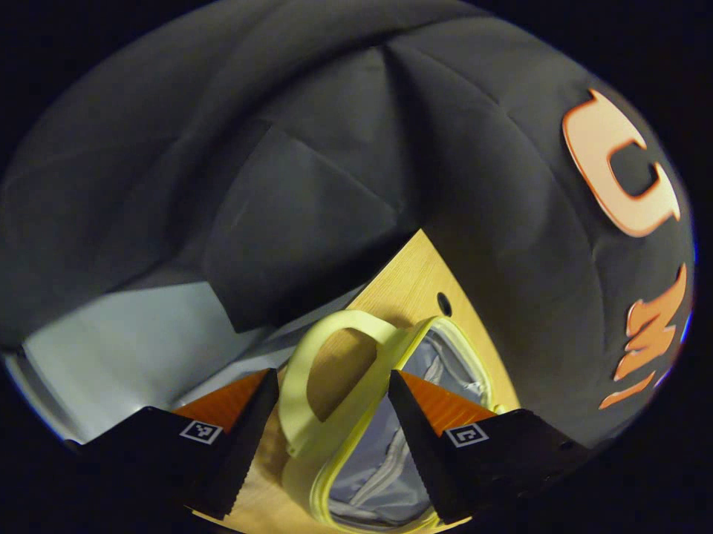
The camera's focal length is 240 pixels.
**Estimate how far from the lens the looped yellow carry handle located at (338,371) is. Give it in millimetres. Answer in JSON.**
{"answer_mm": 183}

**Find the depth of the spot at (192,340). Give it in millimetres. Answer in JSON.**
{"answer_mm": 573}

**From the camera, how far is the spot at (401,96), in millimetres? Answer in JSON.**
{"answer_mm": 377}

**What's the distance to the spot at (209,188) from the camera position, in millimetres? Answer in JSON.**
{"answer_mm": 447}

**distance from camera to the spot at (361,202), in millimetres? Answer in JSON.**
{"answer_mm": 559}

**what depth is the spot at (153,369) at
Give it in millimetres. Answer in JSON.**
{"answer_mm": 440}

